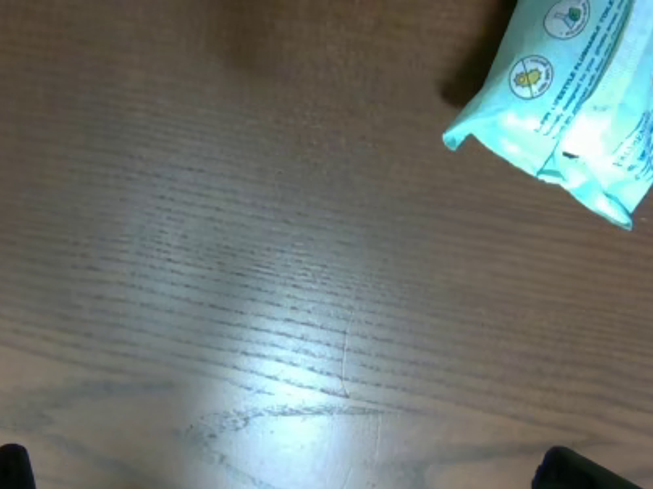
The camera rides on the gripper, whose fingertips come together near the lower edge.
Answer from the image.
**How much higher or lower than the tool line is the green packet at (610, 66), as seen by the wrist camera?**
Up: 2.5in

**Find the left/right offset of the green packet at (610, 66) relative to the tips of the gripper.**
Right: 4.1in

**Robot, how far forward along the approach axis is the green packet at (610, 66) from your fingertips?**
4.2in

